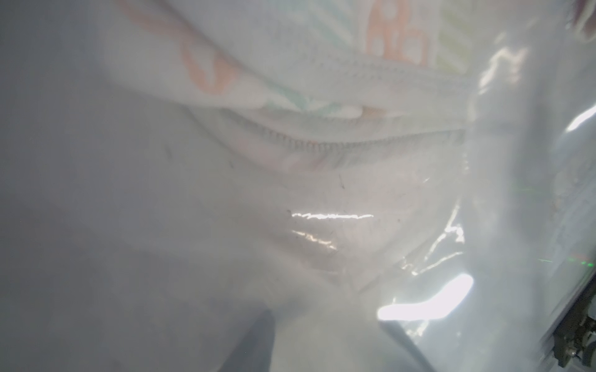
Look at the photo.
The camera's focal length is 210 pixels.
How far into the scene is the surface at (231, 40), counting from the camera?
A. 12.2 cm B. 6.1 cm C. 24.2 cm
B
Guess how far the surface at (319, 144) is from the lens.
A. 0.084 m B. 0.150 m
A
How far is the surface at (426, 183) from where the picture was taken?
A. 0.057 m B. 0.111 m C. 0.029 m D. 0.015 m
B
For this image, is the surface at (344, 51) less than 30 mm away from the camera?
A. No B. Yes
A
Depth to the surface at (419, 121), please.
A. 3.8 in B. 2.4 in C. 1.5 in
A
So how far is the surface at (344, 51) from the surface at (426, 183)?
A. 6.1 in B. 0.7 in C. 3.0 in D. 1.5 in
C
